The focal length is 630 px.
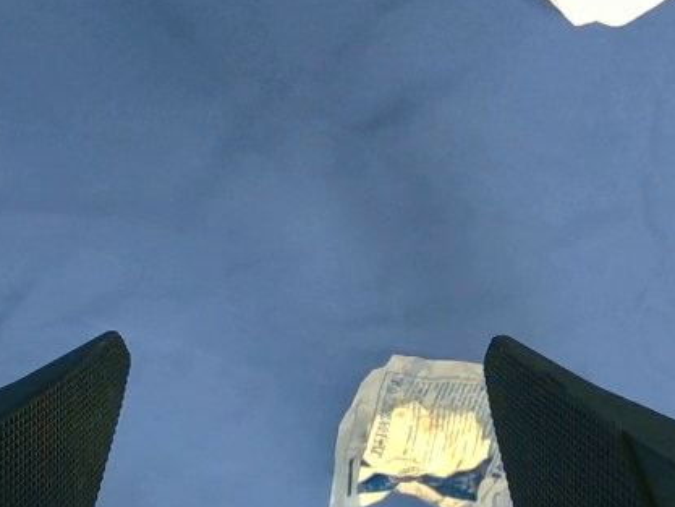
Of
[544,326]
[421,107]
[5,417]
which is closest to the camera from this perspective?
[5,417]

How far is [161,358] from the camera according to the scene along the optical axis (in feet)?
0.983

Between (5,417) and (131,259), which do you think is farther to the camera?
(131,259)

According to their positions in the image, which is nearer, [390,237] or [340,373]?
[390,237]

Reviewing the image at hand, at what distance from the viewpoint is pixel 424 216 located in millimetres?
271

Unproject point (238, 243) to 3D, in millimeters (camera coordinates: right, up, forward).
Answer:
(-43, 4, 270)

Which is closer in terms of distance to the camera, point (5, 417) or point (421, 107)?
point (5, 417)

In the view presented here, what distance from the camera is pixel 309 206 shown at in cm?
26.4

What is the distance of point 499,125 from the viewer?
253mm

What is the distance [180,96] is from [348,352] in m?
0.143

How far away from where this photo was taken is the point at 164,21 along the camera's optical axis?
22.1 cm

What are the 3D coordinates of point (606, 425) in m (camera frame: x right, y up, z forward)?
(0.039, -0.025, 0.092)

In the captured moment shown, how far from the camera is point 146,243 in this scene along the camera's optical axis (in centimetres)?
26.6

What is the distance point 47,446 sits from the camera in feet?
0.334

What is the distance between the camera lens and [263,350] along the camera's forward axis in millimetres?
301

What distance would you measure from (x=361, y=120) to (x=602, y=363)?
0.182 metres

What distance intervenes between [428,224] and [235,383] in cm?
12.3

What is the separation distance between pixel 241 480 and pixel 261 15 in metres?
0.246

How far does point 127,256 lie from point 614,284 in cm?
22.2

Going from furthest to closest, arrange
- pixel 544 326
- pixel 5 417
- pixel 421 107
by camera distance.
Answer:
pixel 544 326, pixel 421 107, pixel 5 417

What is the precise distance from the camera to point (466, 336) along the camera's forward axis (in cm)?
30.7

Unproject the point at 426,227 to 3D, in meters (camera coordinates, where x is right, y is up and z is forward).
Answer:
(0.038, 0.011, 0.274)

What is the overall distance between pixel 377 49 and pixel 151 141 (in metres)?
0.093
